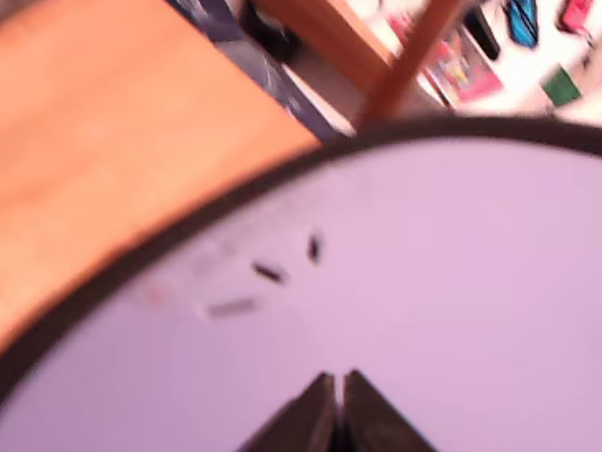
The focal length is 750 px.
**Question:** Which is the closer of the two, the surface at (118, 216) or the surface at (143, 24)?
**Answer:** Checking the surface at (118, 216) against the surface at (143, 24), the one with less depth is the surface at (118, 216).

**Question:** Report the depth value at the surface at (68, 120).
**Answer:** The image puts the surface at (68, 120) at a depth of 45.6 cm.

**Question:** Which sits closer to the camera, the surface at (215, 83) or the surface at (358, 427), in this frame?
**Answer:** For the surface at (215, 83) versus the surface at (358, 427), closer to the camera is the surface at (358, 427).

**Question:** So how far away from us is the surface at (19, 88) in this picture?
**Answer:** The surface at (19, 88) is at a depth of 45.7 cm.

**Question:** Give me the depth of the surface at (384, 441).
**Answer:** The distance between the camera and the surface at (384, 441) comes out to 10.2 cm.

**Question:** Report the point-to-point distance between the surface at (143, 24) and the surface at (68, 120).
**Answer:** Straight-line distance, the surface at (143, 24) to the surface at (68, 120): 9.8 cm.

